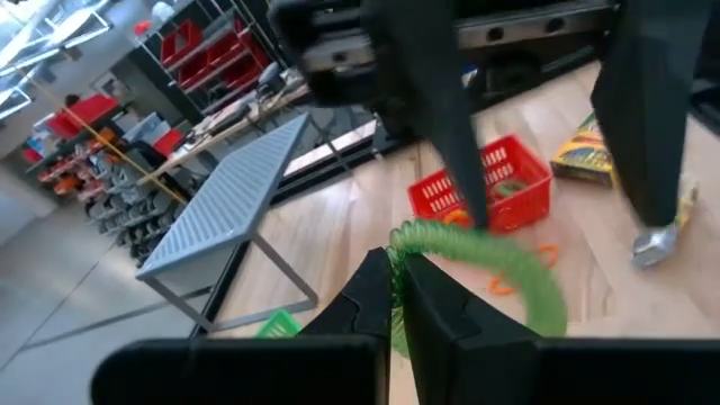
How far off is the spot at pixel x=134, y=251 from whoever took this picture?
about 321.7 centimeters
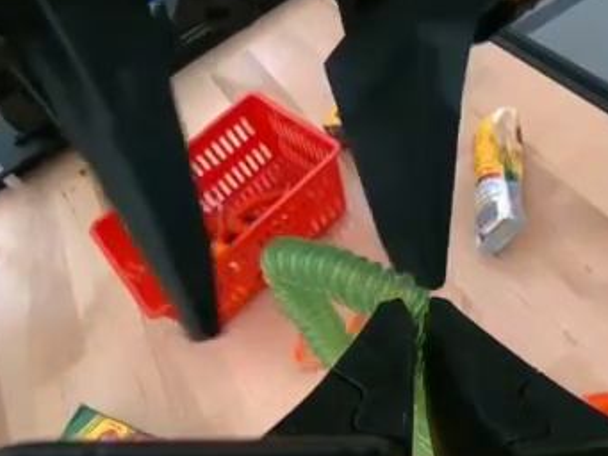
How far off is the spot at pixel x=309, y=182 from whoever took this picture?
about 36.0 centimeters
